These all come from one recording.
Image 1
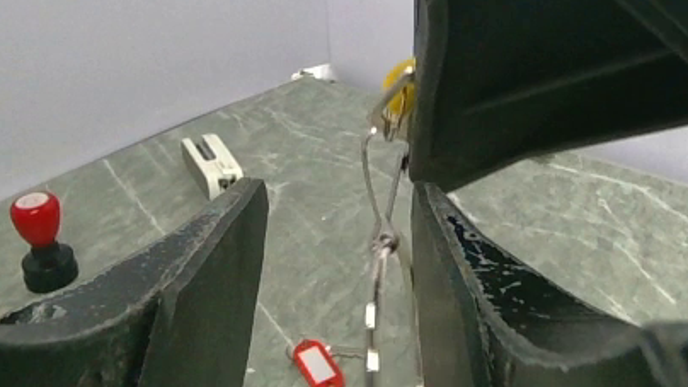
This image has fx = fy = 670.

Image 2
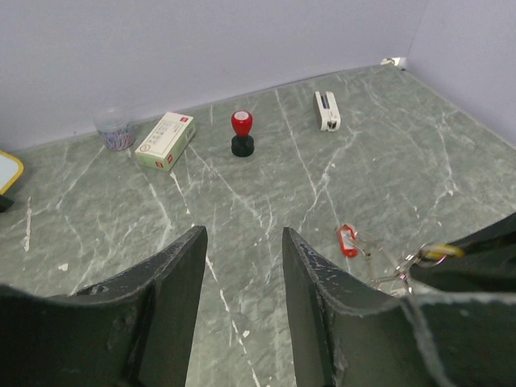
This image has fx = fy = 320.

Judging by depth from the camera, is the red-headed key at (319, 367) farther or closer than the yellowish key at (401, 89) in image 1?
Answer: Farther.
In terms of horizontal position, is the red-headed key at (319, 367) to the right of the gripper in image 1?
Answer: Nope.
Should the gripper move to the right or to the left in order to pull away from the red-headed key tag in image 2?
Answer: Left.
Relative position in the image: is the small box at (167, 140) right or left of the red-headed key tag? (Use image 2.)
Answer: Left.
